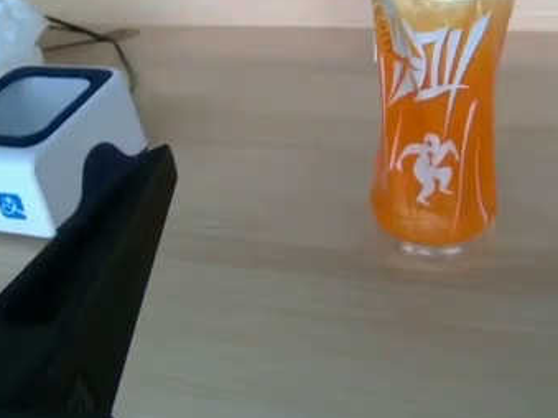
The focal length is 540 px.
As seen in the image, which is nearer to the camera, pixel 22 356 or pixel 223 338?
pixel 22 356

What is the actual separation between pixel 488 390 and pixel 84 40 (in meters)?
0.63

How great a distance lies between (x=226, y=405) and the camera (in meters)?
0.26

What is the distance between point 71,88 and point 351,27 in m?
0.35

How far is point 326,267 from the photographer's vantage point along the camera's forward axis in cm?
31.8

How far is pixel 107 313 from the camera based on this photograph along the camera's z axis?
3.62 inches

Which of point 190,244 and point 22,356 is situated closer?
point 22,356

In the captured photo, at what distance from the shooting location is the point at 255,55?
0.59 metres

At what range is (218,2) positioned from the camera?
2.199ft

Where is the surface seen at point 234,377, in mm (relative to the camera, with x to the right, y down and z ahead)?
(-20, 81, 272)

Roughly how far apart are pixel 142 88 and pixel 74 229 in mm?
490

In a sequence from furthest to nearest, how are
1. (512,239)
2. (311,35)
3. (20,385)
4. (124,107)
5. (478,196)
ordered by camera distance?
(311,35) → (124,107) → (512,239) → (478,196) → (20,385)

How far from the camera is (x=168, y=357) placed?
0.945 ft

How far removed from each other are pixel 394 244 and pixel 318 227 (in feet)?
0.16

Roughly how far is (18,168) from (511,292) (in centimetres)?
28.5

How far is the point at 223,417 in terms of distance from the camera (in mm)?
258

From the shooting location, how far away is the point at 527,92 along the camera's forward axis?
43.6 centimetres

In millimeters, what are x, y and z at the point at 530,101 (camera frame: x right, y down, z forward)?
(210, -90, 426)

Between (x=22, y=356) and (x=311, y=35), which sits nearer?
(x=22, y=356)

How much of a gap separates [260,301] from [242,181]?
11.7 centimetres

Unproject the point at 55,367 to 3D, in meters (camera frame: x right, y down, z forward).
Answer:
(-0.029, 0.020, 0.076)

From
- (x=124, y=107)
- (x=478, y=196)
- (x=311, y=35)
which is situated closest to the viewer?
(x=478, y=196)

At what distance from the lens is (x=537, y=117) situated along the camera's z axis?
406 millimetres
